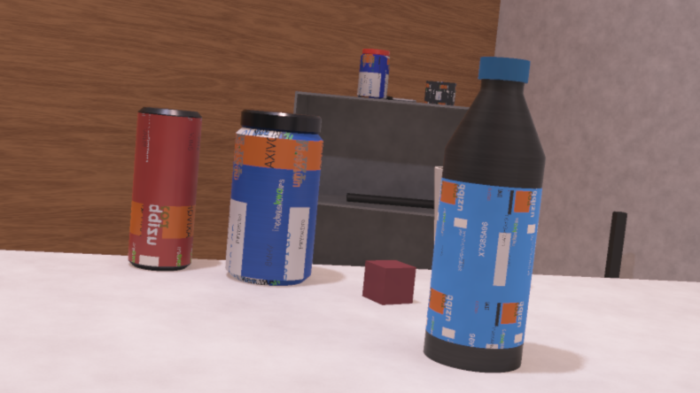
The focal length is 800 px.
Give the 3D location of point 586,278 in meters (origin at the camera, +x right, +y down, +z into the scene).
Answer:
(0.241, 0.084, 0.824)

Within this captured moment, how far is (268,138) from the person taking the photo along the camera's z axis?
2.080 ft

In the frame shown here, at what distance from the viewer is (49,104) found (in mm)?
2740

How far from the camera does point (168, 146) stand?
65.2cm

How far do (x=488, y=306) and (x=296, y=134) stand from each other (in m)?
0.238

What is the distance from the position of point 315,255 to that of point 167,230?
186.8cm

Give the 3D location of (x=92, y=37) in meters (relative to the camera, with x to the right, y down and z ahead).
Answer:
(-0.900, -0.556, 2.803)

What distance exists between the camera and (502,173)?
0.464 metres

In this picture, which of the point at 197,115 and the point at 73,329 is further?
the point at 197,115

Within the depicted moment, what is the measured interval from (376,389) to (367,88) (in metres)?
1.873

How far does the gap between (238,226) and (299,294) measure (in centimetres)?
7.5

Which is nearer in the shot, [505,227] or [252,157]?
[505,227]

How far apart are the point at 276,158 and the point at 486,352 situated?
24.4 centimetres

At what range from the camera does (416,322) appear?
579 mm

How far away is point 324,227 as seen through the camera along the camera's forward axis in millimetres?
2510

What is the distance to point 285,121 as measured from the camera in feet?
2.085

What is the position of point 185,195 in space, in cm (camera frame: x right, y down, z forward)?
(-13.6, -0.1, 66.5)

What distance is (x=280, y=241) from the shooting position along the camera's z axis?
2.111ft

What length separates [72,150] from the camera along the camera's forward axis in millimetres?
2812

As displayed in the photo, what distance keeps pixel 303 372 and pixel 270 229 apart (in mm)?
211
